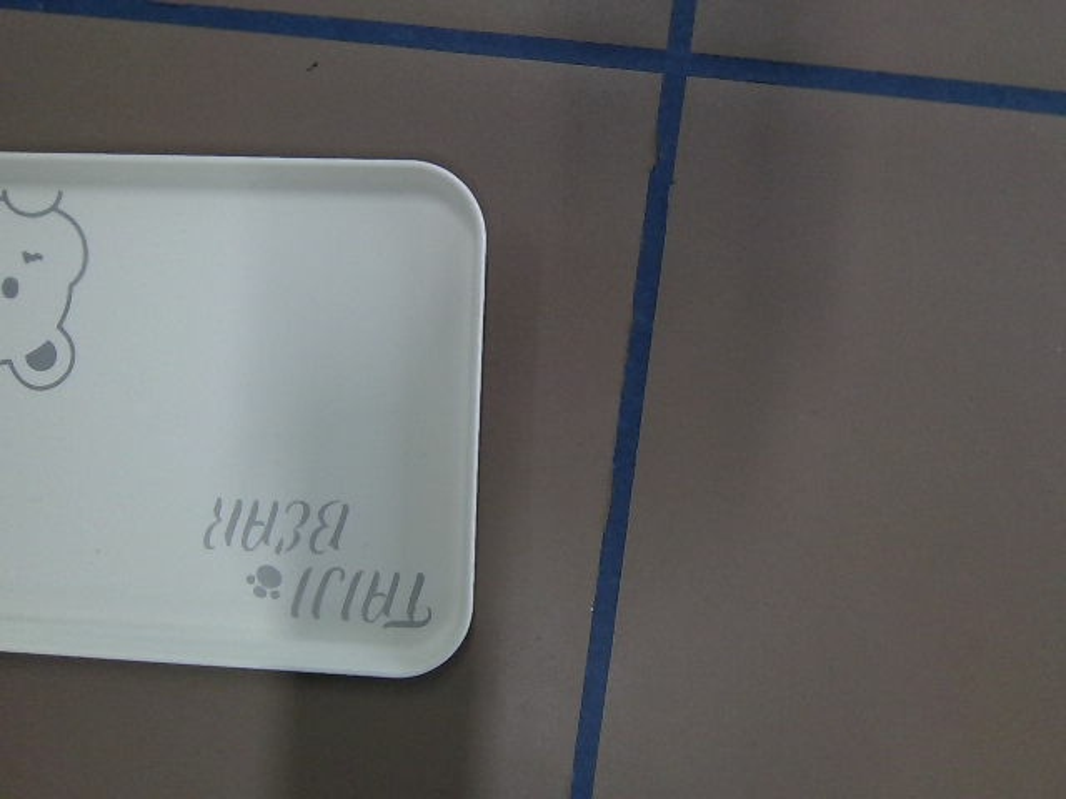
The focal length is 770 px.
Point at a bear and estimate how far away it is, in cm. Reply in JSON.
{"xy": [42, 242], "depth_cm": 34.8}
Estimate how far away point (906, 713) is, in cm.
33.5
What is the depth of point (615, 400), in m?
0.34
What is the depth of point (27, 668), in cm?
35.5
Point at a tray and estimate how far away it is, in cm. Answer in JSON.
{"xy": [242, 337], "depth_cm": 34.5}
